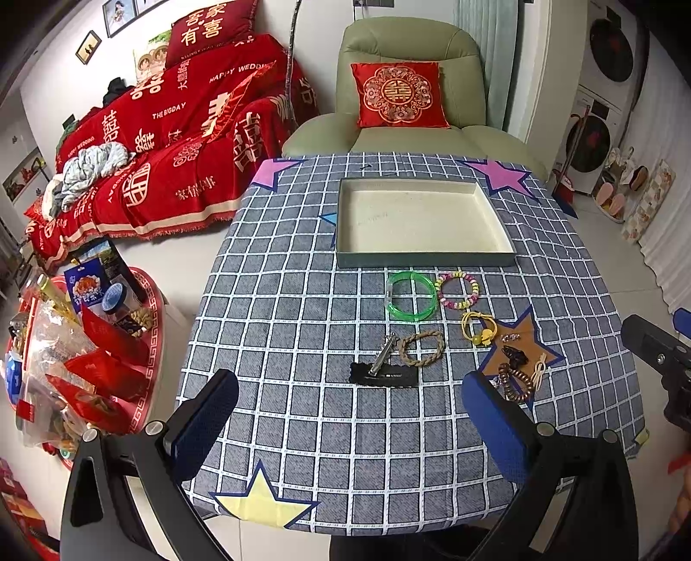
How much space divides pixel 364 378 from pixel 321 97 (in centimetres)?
178.5

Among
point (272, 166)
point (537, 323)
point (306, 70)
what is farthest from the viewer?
point (306, 70)

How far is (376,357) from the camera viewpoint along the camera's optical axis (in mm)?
319

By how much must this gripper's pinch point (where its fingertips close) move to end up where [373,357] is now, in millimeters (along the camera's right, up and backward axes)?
(31, -42, -191)

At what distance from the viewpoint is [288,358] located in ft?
1.073

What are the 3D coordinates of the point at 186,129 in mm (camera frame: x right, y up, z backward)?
(-1016, 1038, -1197)

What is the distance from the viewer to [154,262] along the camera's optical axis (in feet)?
4.062

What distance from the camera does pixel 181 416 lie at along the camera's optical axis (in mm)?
71

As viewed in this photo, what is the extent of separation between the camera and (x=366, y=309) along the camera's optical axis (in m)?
0.361

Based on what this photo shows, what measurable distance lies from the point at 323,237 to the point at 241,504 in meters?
0.415

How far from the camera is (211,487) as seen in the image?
229mm

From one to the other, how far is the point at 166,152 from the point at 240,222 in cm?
113.0

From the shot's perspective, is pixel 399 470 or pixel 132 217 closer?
pixel 399 470

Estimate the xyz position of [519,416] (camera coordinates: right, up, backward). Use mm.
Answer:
(59, -42, -72)

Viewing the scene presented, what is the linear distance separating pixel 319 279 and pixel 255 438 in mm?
237

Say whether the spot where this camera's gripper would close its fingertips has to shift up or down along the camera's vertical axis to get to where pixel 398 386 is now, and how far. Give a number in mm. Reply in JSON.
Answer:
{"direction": "down", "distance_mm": 73}

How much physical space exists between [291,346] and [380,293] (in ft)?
0.467

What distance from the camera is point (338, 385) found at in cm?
30.5

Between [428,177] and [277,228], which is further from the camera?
[428,177]

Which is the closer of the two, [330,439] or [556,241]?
[330,439]

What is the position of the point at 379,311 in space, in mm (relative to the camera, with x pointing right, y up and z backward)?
(42, -22, -358)

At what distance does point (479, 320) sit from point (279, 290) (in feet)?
0.958

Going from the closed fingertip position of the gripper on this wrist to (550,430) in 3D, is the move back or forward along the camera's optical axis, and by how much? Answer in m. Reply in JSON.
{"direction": "back", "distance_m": 0.070}

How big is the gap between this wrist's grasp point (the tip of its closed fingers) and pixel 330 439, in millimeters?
189

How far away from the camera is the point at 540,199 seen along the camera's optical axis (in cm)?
50.3

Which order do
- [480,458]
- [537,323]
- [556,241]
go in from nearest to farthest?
[480,458], [537,323], [556,241]

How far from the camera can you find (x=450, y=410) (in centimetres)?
27.6
